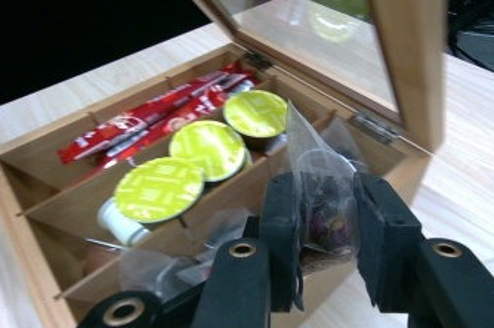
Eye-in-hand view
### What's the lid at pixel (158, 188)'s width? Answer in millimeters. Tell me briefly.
For the lid at pixel (158, 188), the width is 52mm.

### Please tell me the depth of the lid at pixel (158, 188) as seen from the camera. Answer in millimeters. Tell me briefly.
From the lens, the lid at pixel (158, 188) is about 196mm away.

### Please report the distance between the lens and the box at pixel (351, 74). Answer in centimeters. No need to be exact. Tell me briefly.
From where the picture was taken, the box at pixel (351, 74) is about 21cm away.

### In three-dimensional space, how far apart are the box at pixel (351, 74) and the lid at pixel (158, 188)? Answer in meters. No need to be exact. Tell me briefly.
The Euclidean distance from the box at pixel (351, 74) to the lid at pixel (158, 188) measures 0.14m.

